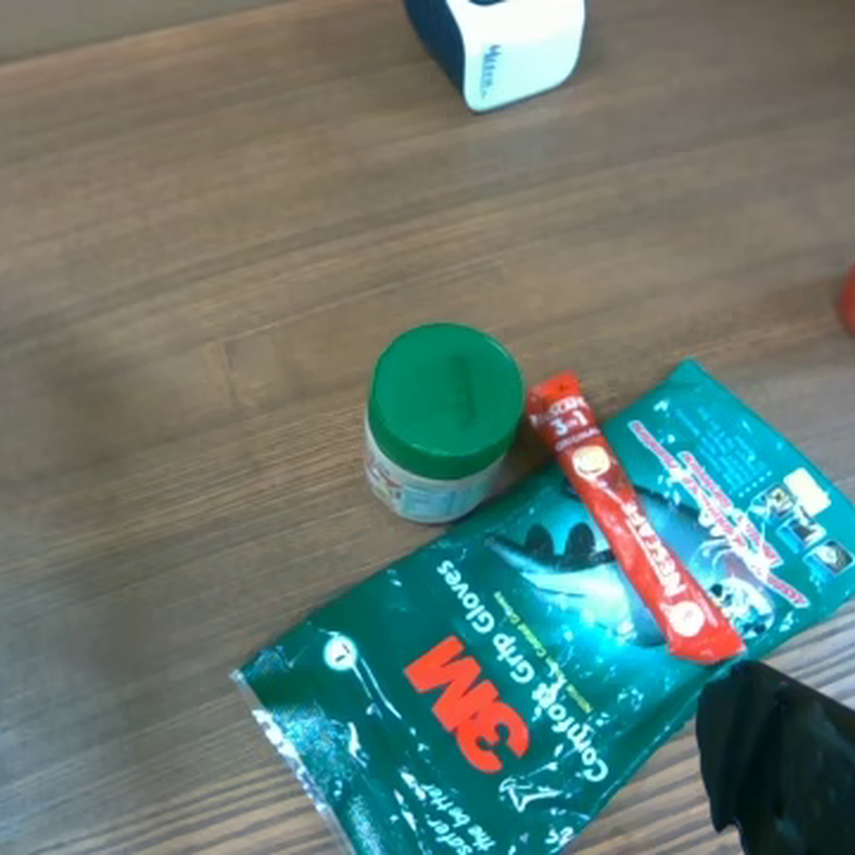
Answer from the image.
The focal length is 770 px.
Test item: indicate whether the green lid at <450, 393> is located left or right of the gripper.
Horizontally, the green lid at <450, 393> is offset from the gripper to the right.

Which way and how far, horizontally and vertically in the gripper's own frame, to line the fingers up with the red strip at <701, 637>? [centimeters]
To line the gripper up with the red strip at <701, 637> in its own frame, it should move 15.6 cm to the right and 16.2 cm down.

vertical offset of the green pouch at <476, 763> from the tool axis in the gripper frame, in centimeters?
The TCP, moving up or down in the gripper's frame to center on the green pouch at <476, 763>, needs to go 19.4 cm down.

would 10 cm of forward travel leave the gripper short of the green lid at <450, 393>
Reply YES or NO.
YES

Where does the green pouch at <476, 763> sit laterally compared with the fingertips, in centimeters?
Laterally, the green pouch at <476, 763> lies away from the gripper tips by 5.1 cm to the right.

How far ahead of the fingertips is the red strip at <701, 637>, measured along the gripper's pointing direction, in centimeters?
Along the tool axis, the red strip at <701, 637> sits beyond the tool tip by 19.6 cm.

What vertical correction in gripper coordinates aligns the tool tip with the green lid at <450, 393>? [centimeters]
The up/down offset of the green lid at <450, 393> from the tool axis, in the tool frame, is 5.8 cm down.

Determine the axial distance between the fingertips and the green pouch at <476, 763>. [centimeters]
To be level with the green pouch at <476, 763>, the gripper must still advance 15.5 cm.

